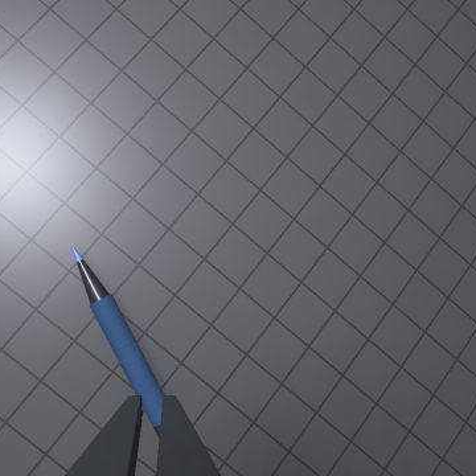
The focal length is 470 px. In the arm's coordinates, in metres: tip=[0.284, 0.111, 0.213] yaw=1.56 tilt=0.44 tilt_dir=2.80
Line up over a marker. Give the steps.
Marker: pixel (123, 344)
Going straight down, the gripper lands at: (131, 333)
Offset right in the picture: about -0.005 m
Offset up in the picture: about -0.006 m
Picture right, in the arm's axes = (cos(yaw), sin(yaw)) = (cos(1.56), sin(1.56)) = (0.011, 1.000)
Picture up, in the arm's axes = (-sin(yaw), cos(yaw)) = (-1.000, 0.011)
Move = offset right * picture right + offset up * picture up = -0.005 * (0.011, 1.000) + (-0.006) * (-1.000, 0.011) = (0.006, -0.005) m
Target = tip + move = (0.284, 0.111) + (0.006, -0.005) = (0.290, 0.106) m
Length of the move = sqrt(0.006^2 + (-0.005)^2) = 0.008 m
Already lined up (within 0.02 m)? 0.008 < 0.02, so yes
